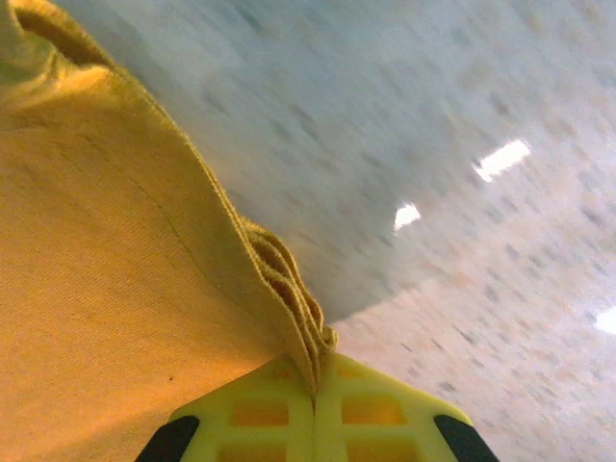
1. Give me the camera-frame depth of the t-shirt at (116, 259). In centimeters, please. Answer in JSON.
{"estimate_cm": 8}
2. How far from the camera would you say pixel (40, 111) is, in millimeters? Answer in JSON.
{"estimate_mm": 64}
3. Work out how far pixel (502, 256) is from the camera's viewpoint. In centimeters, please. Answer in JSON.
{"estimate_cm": 9}
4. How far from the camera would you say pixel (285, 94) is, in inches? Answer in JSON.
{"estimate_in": 3}
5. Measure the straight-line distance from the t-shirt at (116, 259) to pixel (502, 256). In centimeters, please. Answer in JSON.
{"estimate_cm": 9}
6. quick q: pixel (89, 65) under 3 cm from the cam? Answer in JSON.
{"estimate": false}
